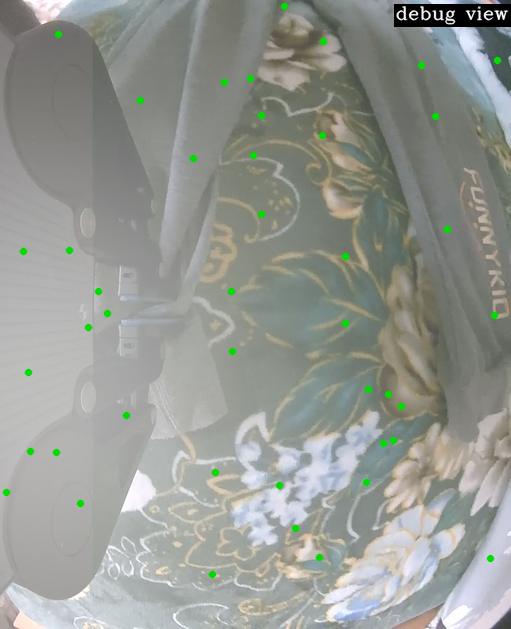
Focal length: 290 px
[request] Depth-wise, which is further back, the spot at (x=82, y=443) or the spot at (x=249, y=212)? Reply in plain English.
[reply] The spot at (x=249, y=212), by depth.
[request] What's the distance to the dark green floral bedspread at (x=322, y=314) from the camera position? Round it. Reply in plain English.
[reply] Depth: 19cm.
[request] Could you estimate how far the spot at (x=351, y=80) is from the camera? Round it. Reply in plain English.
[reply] Somewhere near 21cm.
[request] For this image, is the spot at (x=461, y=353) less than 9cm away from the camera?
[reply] no
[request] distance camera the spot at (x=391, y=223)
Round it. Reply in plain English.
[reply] Estimated at 20cm.
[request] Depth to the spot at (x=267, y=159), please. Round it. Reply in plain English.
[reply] About 19cm from the camera.
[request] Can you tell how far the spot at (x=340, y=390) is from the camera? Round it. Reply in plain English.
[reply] Roughly 19cm from the viewpoint.
